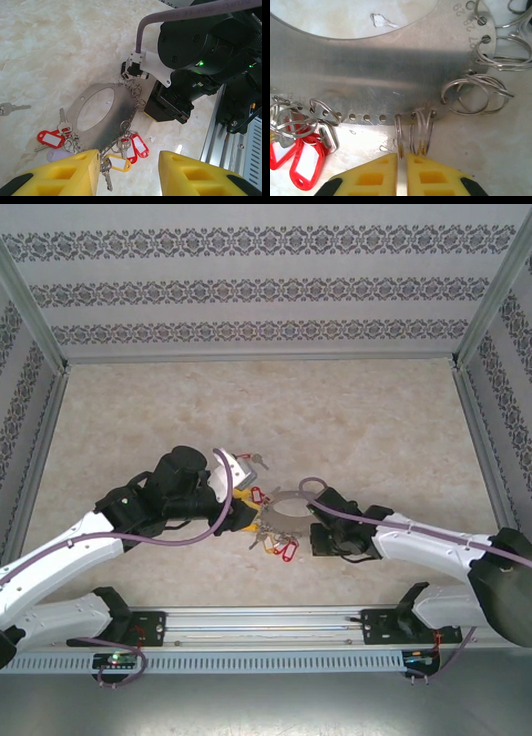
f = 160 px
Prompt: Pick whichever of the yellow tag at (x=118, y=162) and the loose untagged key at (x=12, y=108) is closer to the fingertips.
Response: The yellow tag.

